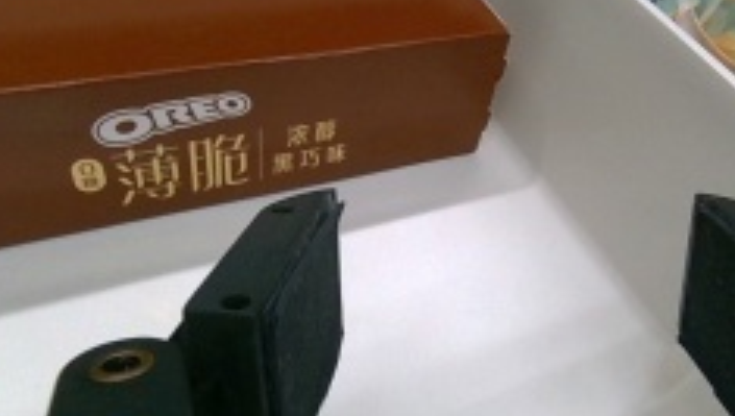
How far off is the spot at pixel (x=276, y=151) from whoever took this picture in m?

Roughly 0.22 metres

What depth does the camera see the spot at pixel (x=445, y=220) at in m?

Roughly 0.23 metres

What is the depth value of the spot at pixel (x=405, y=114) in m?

Roughly 0.23 metres

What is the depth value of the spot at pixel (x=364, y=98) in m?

Roughly 0.22 metres

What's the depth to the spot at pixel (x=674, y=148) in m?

Roughly 0.19 metres

